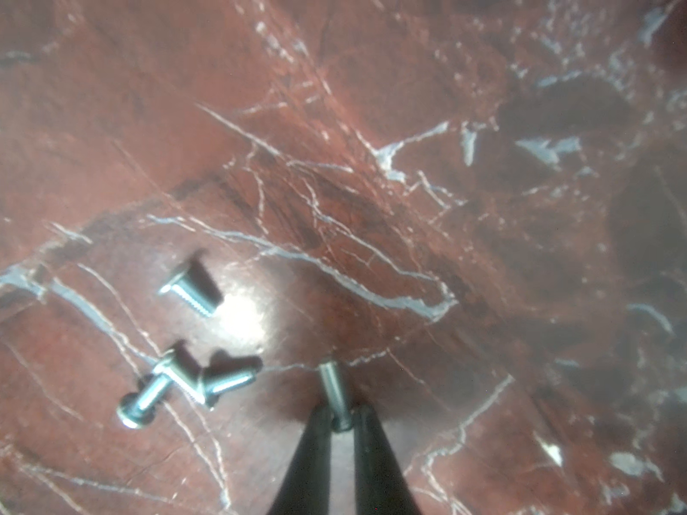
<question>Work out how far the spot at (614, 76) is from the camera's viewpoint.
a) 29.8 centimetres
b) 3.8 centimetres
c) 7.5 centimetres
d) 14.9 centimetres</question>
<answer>c</answer>
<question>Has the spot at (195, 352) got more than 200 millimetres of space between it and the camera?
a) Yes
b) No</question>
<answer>b</answer>
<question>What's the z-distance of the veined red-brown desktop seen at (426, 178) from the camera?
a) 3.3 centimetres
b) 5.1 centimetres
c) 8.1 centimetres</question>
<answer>c</answer>
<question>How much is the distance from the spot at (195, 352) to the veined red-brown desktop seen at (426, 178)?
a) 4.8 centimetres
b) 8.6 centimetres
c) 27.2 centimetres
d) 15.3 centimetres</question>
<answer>b</answer>
